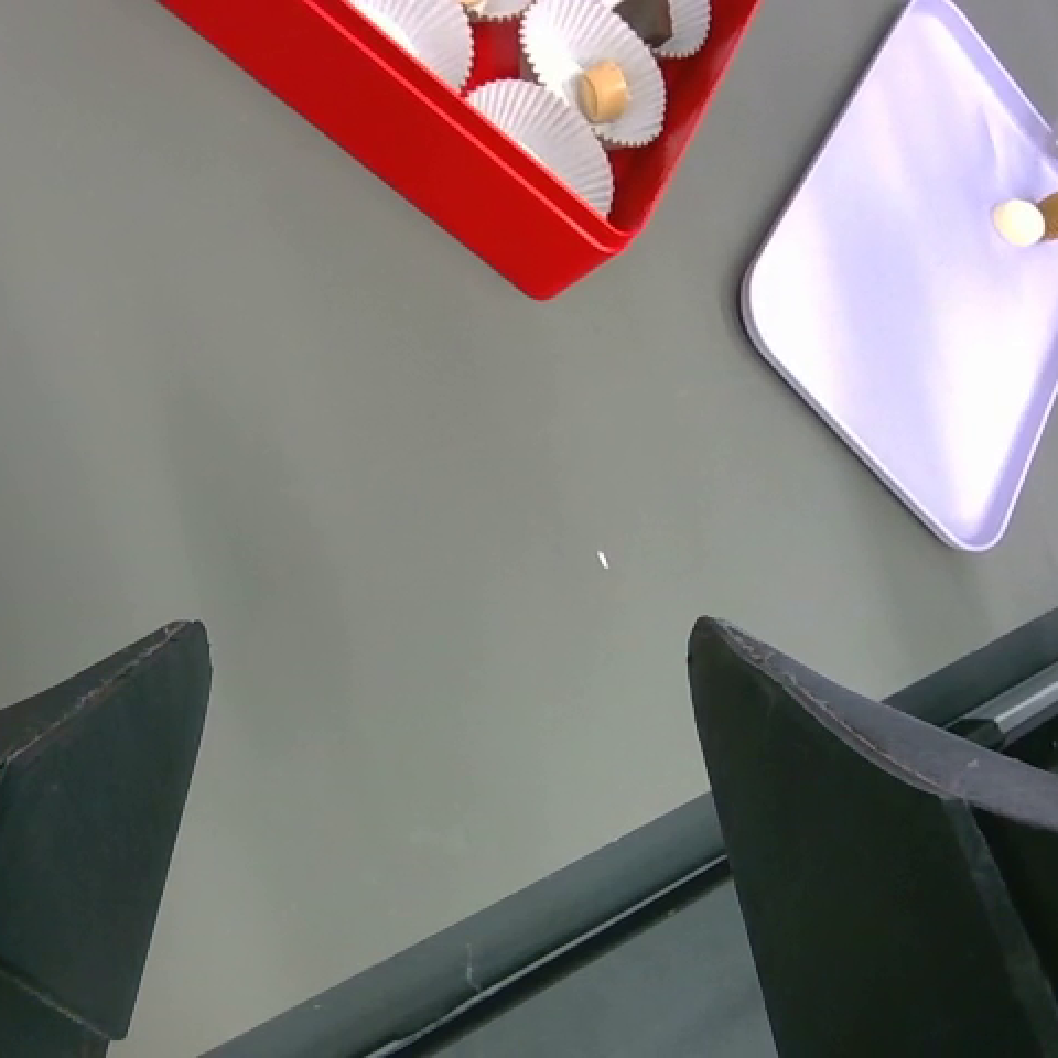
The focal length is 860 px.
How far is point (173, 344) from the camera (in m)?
0.32
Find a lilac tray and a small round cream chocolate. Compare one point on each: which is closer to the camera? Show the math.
Lilac tray: pixel (922, 331), depth ≈ 50.0 cm
Small round cream chocolate: pixel (602, 93), depth ≈ 39.9 cm
Compare the depths: 39.9 < 50.0
Closer to the camera: small round cream chocolate
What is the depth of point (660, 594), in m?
0.40
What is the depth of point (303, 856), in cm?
31.8
